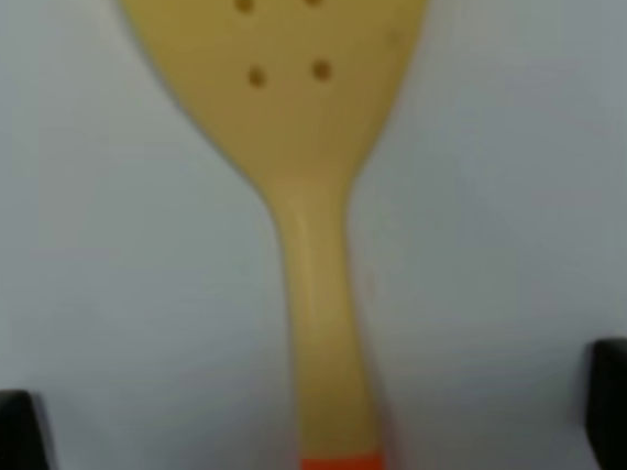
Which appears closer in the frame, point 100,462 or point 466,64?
point 466,64

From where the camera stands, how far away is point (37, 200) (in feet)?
0.379

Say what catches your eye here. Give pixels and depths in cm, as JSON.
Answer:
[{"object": "spatula", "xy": [297, 131], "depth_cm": 10.8}]

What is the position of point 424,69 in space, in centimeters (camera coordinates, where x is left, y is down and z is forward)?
(-1.7, -2.6, 10.4)

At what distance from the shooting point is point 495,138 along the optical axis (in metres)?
0.104

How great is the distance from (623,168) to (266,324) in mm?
64

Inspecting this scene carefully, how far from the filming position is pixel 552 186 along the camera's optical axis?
105mm

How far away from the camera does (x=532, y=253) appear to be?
10.8 cm

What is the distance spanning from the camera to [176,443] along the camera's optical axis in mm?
128

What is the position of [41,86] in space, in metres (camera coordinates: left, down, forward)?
(0.044, -0.024, 0.109)

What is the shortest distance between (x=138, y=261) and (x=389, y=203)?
45 millimetres

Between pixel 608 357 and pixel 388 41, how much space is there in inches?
2.46

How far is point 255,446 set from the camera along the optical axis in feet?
0.420

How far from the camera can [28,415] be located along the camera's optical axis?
0.401ft

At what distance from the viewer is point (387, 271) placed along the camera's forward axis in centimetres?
11.5
